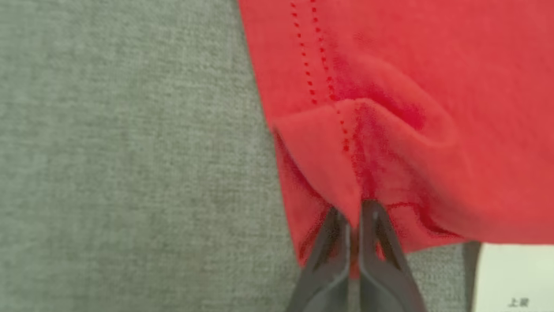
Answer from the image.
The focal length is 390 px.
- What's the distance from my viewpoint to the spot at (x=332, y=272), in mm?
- Maybe 73 mm.
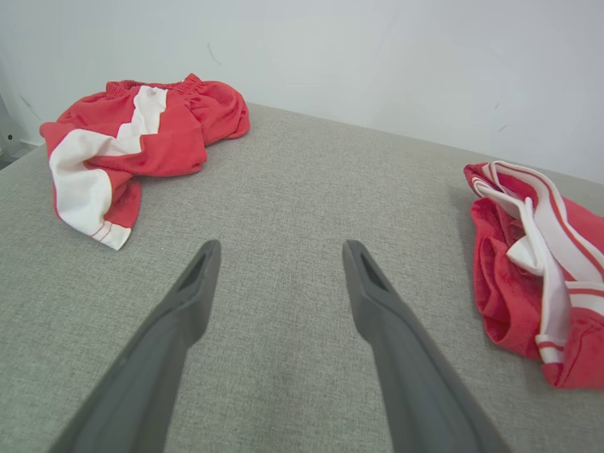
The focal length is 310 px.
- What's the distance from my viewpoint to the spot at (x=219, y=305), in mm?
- Maybe 181 mm.
